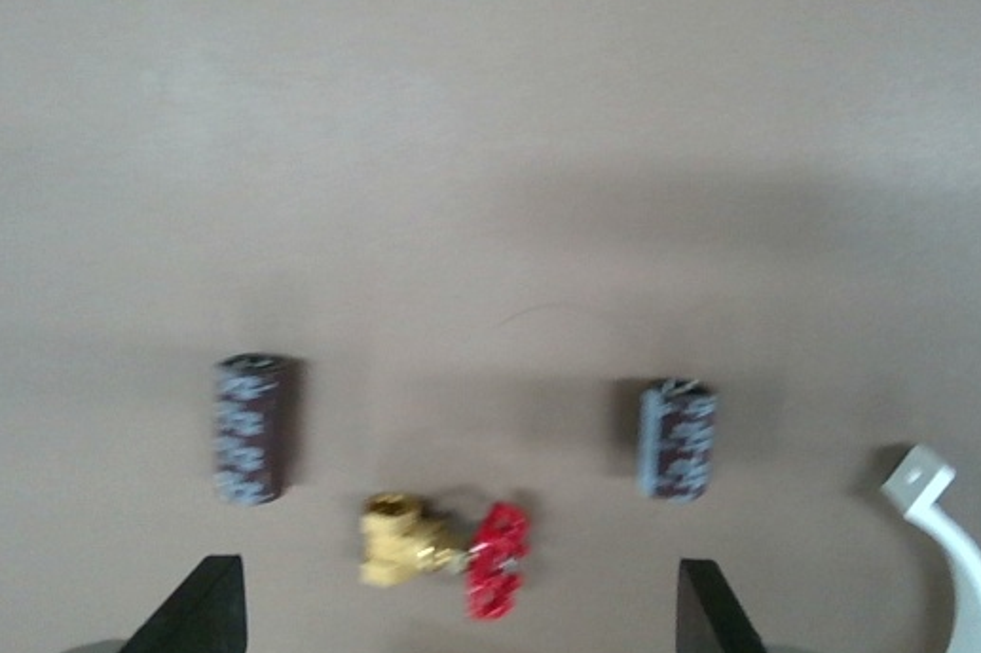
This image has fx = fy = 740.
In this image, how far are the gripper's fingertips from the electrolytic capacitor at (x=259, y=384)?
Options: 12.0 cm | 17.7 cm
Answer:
17.7 cm
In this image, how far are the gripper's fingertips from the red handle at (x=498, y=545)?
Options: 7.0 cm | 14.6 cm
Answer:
14.6 cm
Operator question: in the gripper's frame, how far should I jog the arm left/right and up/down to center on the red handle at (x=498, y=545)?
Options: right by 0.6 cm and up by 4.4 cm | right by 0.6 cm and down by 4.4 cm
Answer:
right by 0.6 cm and down by 4.4 cm
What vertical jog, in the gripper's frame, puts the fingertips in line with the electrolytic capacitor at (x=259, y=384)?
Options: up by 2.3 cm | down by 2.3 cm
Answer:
up by 2.3 cm
